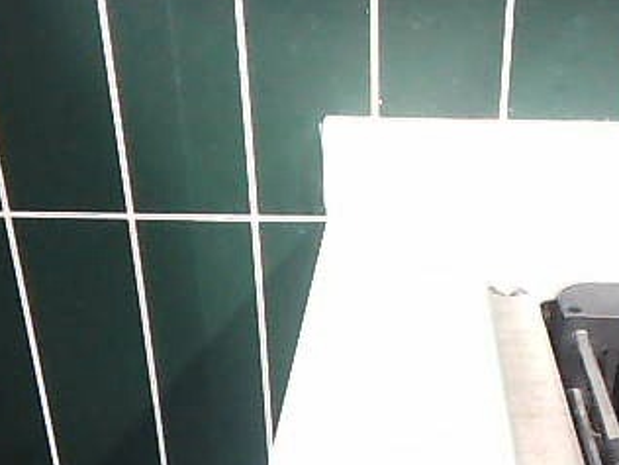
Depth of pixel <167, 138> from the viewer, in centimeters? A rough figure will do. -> ~57 cm.
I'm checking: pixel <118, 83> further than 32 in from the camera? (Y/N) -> N.
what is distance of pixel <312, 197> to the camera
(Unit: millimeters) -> ~571 mm.
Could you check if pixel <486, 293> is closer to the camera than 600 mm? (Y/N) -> Y.
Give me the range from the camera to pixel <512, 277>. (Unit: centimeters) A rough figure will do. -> ~45 cm.
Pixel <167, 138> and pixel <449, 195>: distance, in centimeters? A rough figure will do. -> ~18 cm.
